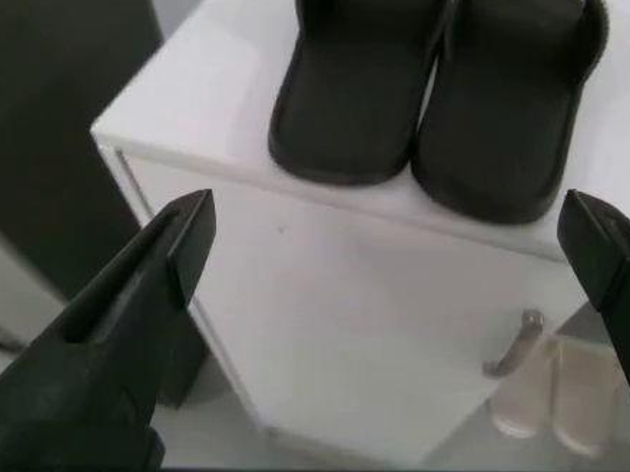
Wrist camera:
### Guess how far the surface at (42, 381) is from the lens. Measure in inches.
That's 2.9 in.

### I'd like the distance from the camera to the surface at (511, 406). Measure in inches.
Somewhere near 24.1 in.

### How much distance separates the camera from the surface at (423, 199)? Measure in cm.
About 24.4 cm.

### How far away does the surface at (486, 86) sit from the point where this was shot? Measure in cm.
Depth: 25.6 cm.

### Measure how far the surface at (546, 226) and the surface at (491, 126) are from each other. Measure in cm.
Best guess: 6.0 cm.

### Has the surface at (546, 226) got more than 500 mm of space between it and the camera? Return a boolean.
False

